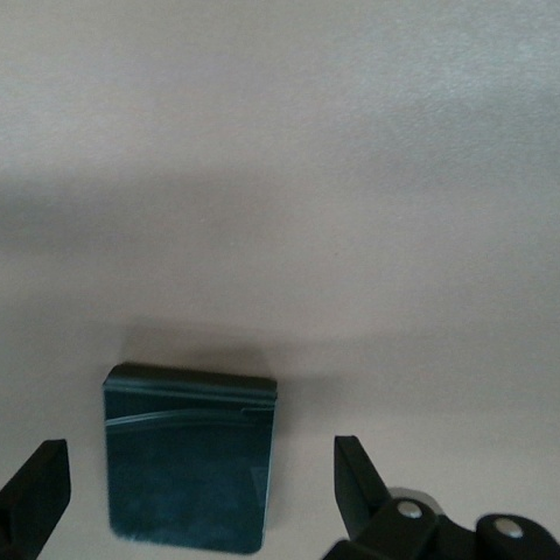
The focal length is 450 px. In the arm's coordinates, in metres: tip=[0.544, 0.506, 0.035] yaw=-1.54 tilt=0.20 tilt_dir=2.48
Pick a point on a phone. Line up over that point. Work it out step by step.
Phone: pixel (190, 462)
Where the gripper would land: (210, 417)
Offset right in the image: about -0.009 m
Offset up in the image: about -0.023 m
Image right, in the arm's axes = (cos(yaw), sin(yaw)) = (cos(-1.54), sin(-1.54)) = (0.031, -1.000)
Image up, in the arm's axes = (-sin(yaw), cos(yaw)) = (1.000, 0.031)
Move = offset right * image right + offset up * image up = -0.009 * (0.031, -1.000) + (-0.023) * (1.000, 0.031) = (-0.023, 0.008) m
Target = tip + move = (0.544, 0.506) + (-0.023, 0.008) = (0.521, 0.514) m
Length of the move = sqrt((-0.023)^2 + 0.008^2) = 0.024 m
Lined up to begin with (within 0.02 m)? 0.024 >= 0.02, so no
